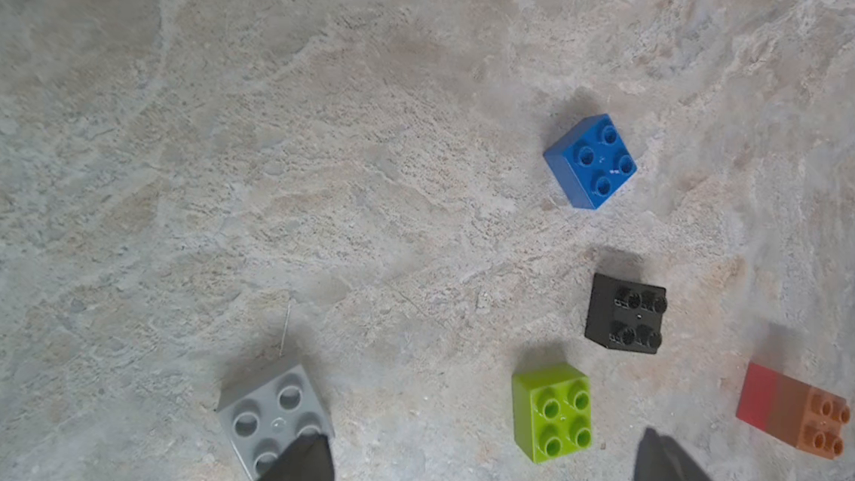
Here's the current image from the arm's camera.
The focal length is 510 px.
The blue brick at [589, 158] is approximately 1.4 in in width.
